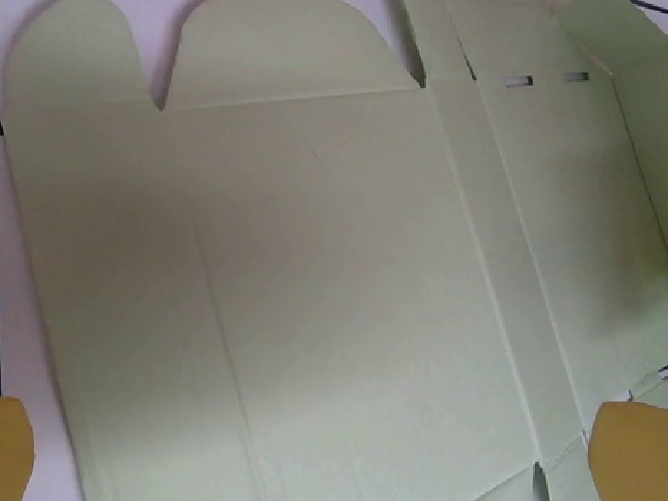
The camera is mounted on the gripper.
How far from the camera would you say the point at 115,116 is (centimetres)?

15.5 centimetres.

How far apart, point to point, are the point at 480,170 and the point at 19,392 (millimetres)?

181 millimetres.

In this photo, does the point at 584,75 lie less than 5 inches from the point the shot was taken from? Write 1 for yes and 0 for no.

0

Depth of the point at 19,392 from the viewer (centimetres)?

13.1 centimetres.

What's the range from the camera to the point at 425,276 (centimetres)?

20.5 centimetres.

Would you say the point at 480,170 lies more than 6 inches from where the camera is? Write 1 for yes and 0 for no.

1

